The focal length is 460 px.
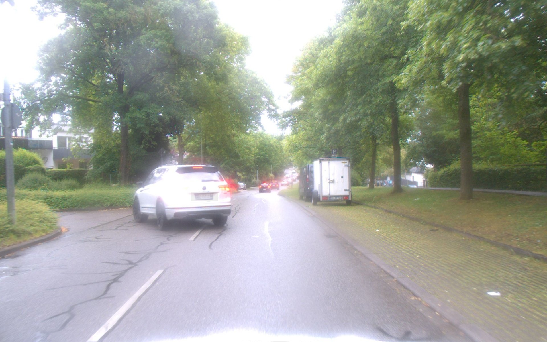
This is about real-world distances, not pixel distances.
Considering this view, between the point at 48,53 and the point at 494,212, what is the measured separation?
23266 mm

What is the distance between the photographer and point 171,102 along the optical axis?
88.3ft

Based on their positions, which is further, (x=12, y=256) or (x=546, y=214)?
(x=546, y=214)

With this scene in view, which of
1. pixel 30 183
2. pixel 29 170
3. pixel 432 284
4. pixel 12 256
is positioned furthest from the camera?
pixel 29 170

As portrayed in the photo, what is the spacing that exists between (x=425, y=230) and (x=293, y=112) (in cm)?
3388

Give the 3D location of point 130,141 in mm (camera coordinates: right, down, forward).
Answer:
(-8987, -1532, 27980)

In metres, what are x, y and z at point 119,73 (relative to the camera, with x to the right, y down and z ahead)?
(-9.06, -5.14, 26.31)

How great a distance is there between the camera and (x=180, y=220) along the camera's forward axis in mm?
11696

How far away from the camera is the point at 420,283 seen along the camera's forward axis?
243 inches

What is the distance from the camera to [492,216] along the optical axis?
37.7 ft

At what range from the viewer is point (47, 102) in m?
27.1

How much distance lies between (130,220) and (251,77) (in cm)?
1656

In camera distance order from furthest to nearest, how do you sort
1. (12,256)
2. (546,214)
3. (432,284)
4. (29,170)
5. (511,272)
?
(29,170), (546,214), (12,256), (511,272), (432,284)

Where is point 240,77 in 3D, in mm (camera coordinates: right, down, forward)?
(-2658, -6056, 32175)

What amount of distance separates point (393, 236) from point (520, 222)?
281 cm

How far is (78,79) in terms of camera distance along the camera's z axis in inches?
995

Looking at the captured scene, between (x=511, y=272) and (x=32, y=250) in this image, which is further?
(x=32, y=250)

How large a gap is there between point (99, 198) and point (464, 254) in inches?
728

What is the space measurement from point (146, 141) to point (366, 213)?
759 inches

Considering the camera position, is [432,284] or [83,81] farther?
[83,81]

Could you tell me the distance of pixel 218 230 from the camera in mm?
11583

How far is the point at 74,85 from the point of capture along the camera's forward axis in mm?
25376

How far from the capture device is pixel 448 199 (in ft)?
51.4
